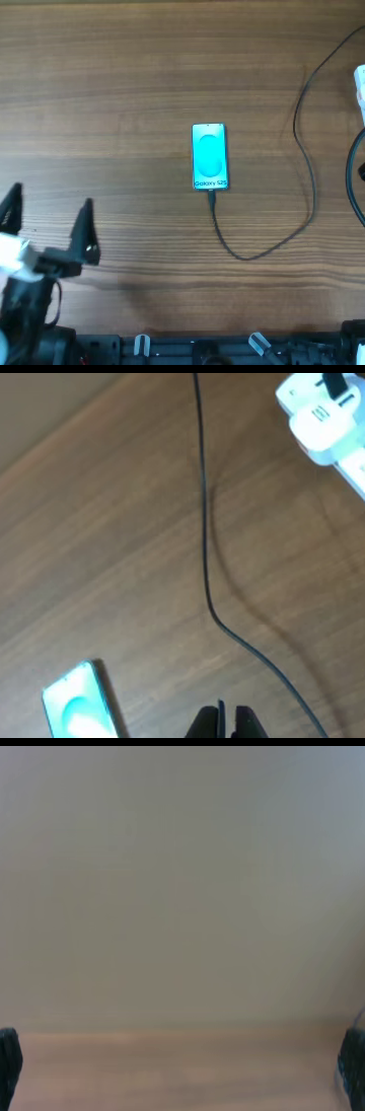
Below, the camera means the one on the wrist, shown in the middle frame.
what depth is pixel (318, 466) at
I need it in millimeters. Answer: about 398 millimeters
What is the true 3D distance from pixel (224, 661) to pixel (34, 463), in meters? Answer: about 0.375 meters
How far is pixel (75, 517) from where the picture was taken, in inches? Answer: about 20.8 inches
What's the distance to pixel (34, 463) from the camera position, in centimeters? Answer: about 59.8 centimeters
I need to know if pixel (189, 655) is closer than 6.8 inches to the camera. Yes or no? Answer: no
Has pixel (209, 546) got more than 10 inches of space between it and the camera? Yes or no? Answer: yes
